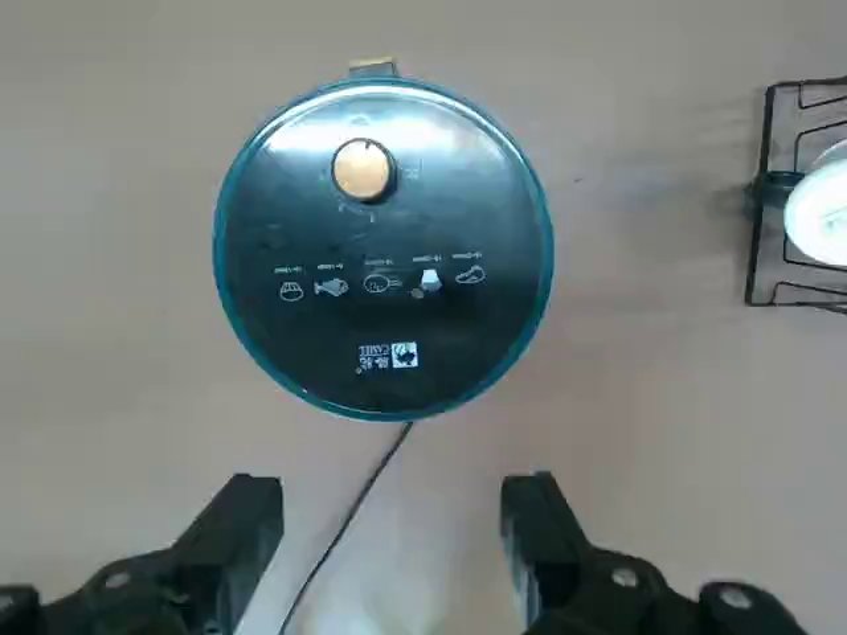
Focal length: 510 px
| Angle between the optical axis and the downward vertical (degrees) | 13 |
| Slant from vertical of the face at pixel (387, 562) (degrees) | 90 |
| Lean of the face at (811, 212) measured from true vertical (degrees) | 54 |
